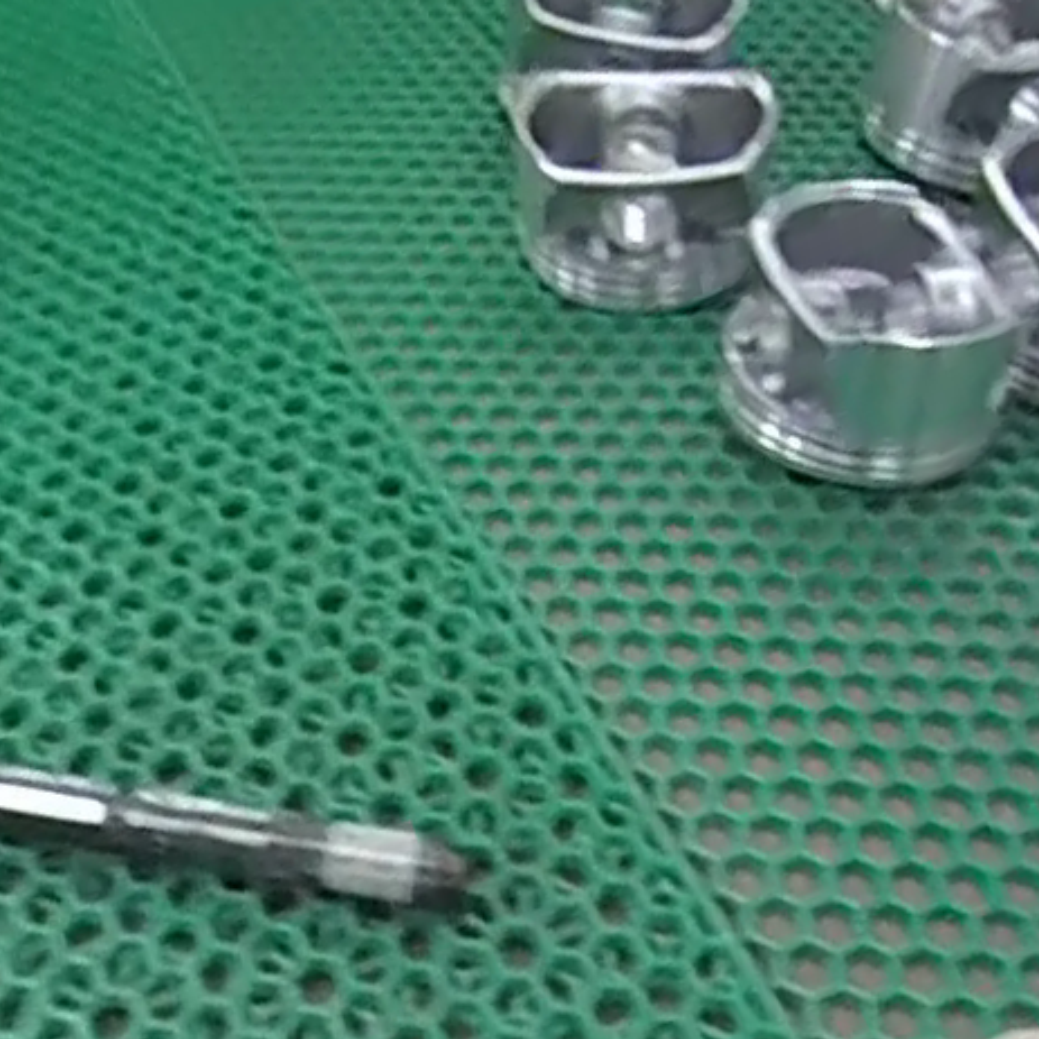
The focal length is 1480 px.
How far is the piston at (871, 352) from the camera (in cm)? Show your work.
Endpoints: (871, 179), (871, 487)
Physical span ~ 8.5 cm
Span in the image = 487 - 179 = 308 px
Distance from the camera = focal length * physical span / span in the image = 1480 * 8.5 / 308 = 40.8 cm
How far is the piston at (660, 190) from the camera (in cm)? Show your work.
Endpoints: (511, 123), (778, 123)
Physical span ~ 8.4 cm
Span in the image = 778 - 511 = 267 px
Distance from the camera = focal length * physical span / span in the image = 1480 * 8.4 / 267 = 46.6 cm
